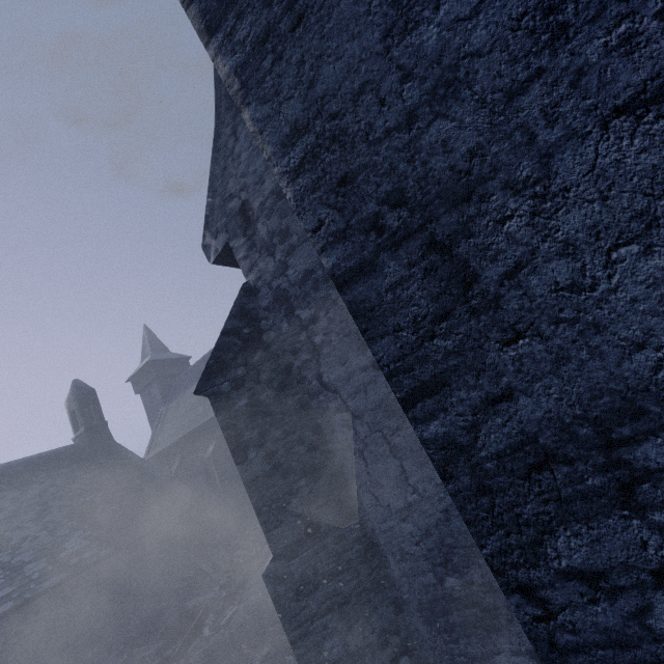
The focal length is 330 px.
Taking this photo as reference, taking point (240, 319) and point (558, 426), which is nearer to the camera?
point (558, 426)

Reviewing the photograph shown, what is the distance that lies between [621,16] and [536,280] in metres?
0.82

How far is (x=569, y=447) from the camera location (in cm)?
113

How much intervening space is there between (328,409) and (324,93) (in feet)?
12.3

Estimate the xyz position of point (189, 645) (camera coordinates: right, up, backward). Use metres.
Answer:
(-3.55, -7.81, -8.26)

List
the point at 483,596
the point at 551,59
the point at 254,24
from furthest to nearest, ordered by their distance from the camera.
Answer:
the point at 483,596 > the point at 254,24 > the point at 551,59

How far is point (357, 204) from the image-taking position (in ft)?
4.91

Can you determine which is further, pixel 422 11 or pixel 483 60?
pixel 422 11

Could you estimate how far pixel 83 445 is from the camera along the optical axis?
65.4 ft

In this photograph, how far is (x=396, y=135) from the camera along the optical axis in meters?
1.39

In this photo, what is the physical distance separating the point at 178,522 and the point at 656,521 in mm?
19342

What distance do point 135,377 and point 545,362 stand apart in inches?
1423

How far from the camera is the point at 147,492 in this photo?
17.2m

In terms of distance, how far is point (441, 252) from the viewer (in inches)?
52.0

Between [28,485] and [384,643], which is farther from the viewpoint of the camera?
[28,485]

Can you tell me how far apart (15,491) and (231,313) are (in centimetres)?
1874

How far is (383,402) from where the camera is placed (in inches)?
164

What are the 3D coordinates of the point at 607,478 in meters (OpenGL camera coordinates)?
(0.90, -0.48, -1.08)

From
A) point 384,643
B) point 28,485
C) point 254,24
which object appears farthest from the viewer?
point 28,485

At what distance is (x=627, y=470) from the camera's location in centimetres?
106

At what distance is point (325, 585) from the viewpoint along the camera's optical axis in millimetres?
4180

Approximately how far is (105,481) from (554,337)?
21.9 metres

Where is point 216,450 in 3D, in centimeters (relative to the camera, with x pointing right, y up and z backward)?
(-755, -775, -2166)
